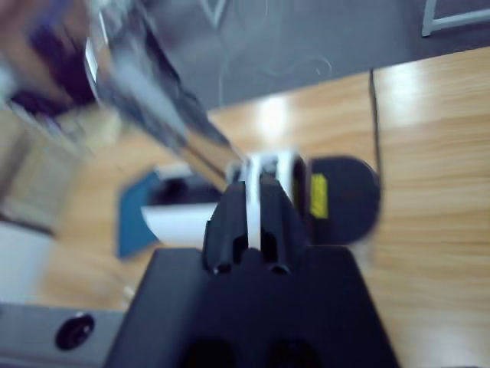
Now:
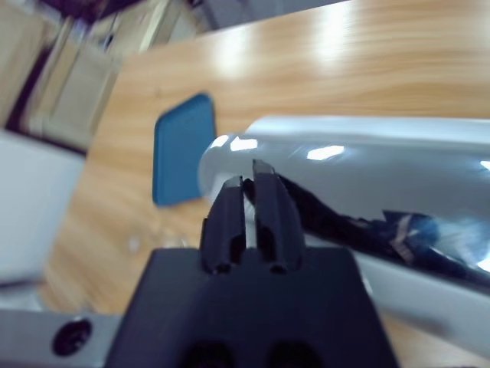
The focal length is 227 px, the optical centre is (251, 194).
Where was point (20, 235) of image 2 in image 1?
out of view
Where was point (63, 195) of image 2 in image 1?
[33, 270]
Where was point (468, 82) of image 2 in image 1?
[299, 149]
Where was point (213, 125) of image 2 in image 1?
hidden
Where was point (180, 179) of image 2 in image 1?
[139, 234]
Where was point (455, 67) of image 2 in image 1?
[293, 143]
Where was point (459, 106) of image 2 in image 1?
hidden
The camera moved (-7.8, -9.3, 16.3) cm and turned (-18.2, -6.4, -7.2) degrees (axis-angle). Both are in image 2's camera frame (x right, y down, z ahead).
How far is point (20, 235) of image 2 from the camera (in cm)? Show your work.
Match in image 1: out of view, so can't triangulate
Depth ≈ 63.2 cm
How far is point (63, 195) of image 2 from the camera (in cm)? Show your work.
Match in image 1: (33, 270)
Lens distortion: too large to triangulate
Depth ≈ 71.0 cm
